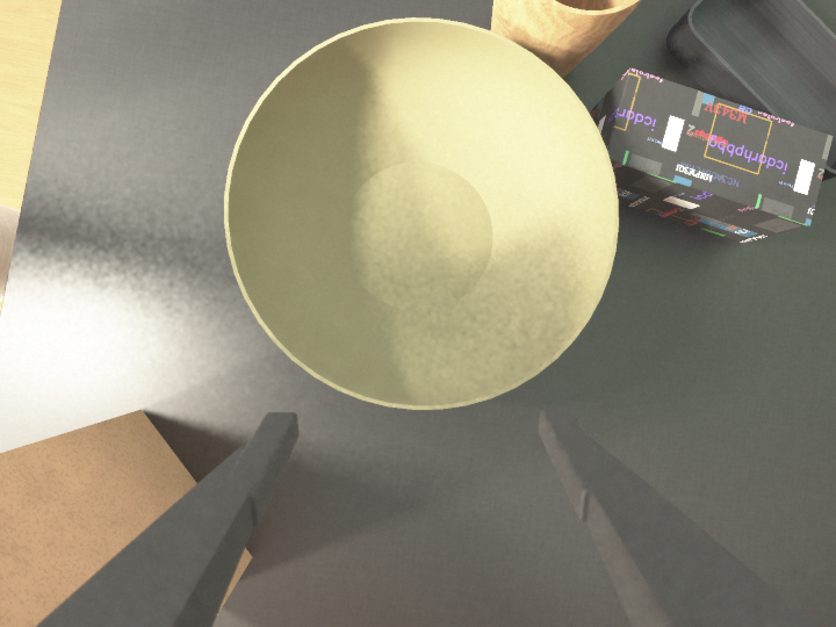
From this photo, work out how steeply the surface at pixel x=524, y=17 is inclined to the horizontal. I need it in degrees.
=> 85°
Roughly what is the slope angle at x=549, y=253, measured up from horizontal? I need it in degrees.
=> 43°
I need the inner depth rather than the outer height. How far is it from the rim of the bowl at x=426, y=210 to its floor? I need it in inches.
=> 2.6 inches
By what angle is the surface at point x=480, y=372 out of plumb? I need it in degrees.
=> 32°
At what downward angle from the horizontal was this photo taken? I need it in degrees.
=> 86°
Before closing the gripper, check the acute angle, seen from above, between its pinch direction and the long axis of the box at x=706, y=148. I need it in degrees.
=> 17°
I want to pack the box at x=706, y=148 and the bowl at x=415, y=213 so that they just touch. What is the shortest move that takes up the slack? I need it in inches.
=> 0.3 inches
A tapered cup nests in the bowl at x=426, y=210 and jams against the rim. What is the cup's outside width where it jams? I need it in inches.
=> 8.0 inches
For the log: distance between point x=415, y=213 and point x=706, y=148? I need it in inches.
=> 7.0 inches
